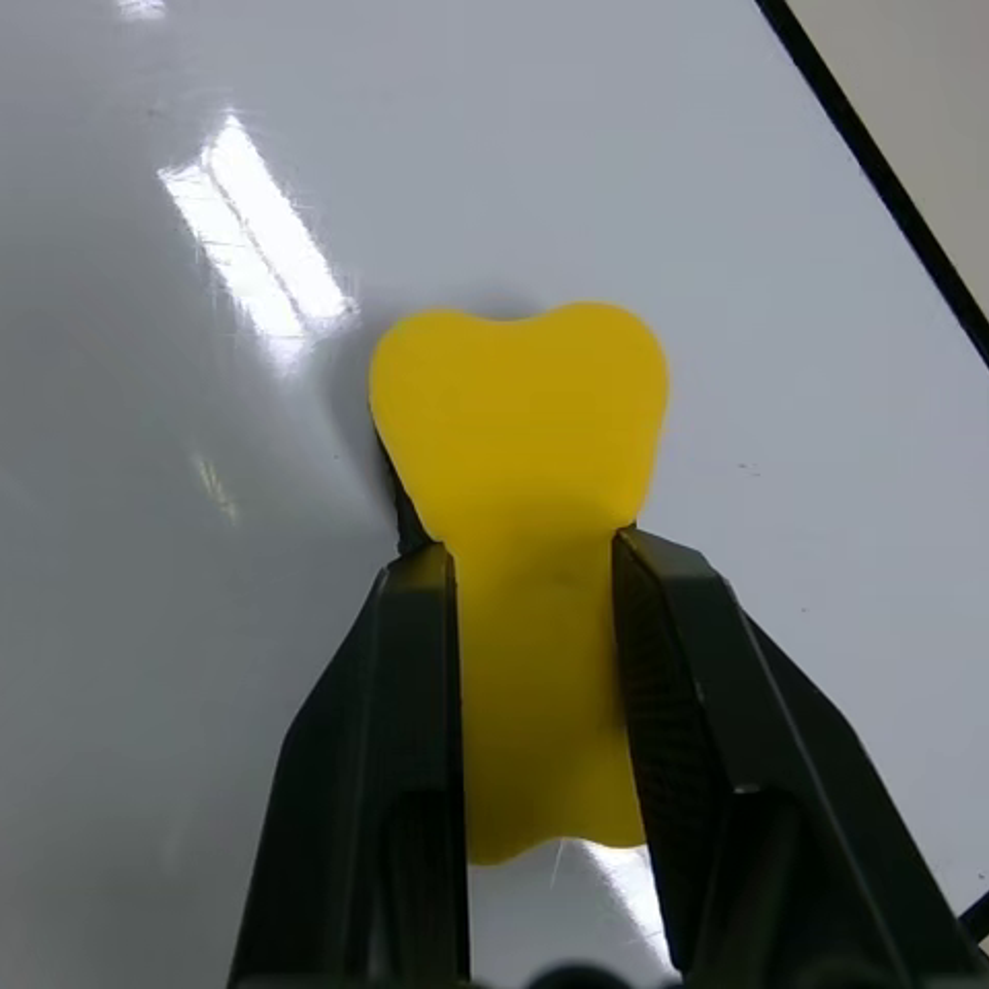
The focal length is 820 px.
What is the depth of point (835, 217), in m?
0.127
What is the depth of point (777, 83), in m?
0.126
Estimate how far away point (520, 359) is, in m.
0.098
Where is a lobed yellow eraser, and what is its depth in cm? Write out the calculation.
Pixel: (520, 441)
Endpoints: (514, 319), (543, 844)
Size in pixels = √((543 - 514)² + (844 - 319)²) = 526 px
Physical size ≈ 6.2 cm
Depth = focal length · physical size / size in pixels = 820 · 6.2 / 526 = 9.7 cm
